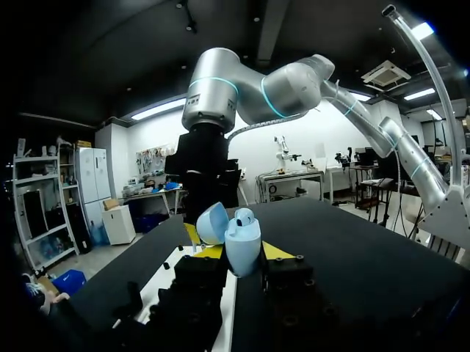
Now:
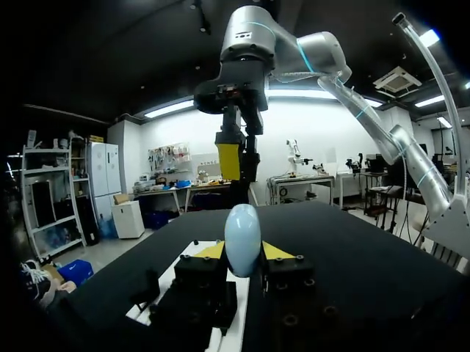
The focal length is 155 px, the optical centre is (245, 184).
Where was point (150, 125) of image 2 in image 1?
[137, 127]
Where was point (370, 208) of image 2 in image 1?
[361, 201]
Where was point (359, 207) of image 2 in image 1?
[350, 201]
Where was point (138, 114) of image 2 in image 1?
[125, 116]
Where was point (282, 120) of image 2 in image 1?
hidden
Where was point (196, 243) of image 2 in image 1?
[181, 248]
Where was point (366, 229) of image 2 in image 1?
[360, 224]
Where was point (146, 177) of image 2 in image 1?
[135, 181]
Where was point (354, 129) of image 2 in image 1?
[342, 124]
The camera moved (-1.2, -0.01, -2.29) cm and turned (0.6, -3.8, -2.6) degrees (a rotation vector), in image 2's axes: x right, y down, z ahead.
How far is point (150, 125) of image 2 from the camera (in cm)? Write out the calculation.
Same point in image 1: (137, 127)
Lens distortion: too large to triangulate
Depth by eye ≈ 321.6 cm
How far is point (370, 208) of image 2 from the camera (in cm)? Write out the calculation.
Same point in image 1: (361, 201)
Lens distortion: too large to triangulate
Depth by eye ≈ 213.2 cm
